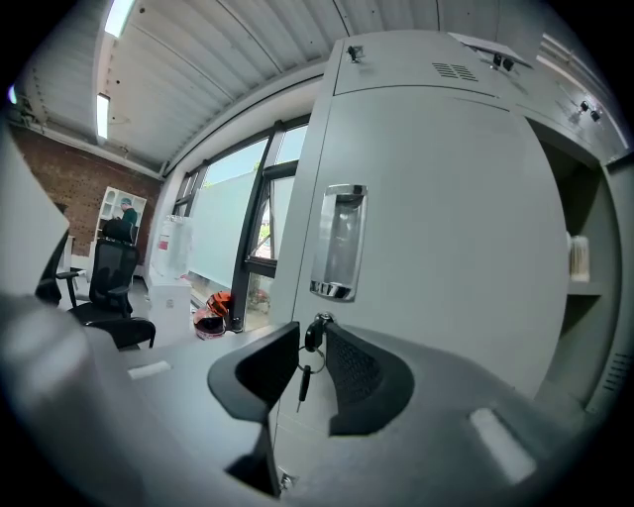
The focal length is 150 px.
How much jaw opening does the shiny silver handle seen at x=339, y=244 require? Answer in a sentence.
From the image, the width of the shiny silver handle seen at x=339, y=244 is estimated at 40mm.
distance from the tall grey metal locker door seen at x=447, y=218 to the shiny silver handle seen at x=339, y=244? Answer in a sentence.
Taking depth into account, the tall grey metal locker door seen at x=447, y=218 and the shiny silver handle seen at x=339, y=244 are 92mm apart.
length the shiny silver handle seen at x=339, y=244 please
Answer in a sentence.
The length of the shiny silver handle seen at x=339, y=244 is about 104mm.
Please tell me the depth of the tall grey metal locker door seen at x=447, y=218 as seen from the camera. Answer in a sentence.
Along the camera's viewing axis, the tall grey metal locker door seen at x=447, y=218 is 94mm out.
